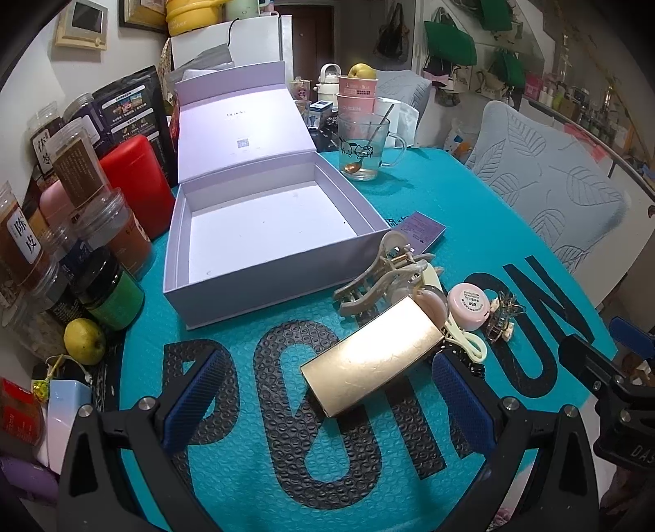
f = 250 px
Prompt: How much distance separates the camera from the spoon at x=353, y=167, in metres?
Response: ~0.394 m.

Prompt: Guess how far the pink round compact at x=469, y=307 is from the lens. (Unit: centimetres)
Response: ~21.6 cm.

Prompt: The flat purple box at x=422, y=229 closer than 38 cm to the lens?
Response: Yep.

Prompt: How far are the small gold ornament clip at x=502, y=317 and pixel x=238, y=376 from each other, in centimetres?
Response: ~25.7 cm.

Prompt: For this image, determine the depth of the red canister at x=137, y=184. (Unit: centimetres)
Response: ~25.5 cm.

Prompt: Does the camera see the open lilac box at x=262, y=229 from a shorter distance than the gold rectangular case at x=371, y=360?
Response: Nope.

